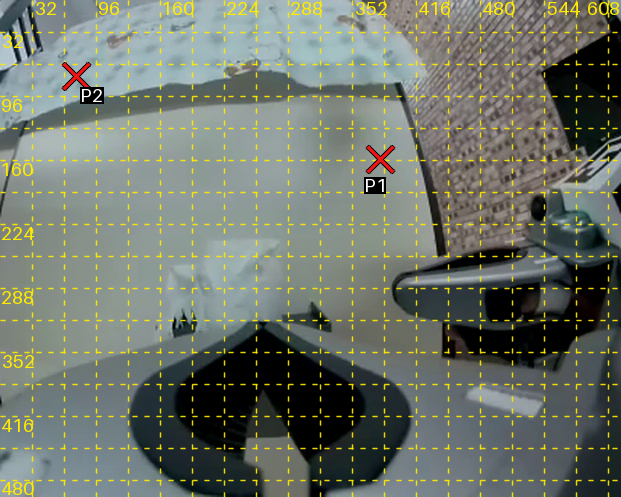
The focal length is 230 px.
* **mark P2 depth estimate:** 25.2cm.
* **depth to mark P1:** 36.2cm.
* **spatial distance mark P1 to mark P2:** 67.4cm.
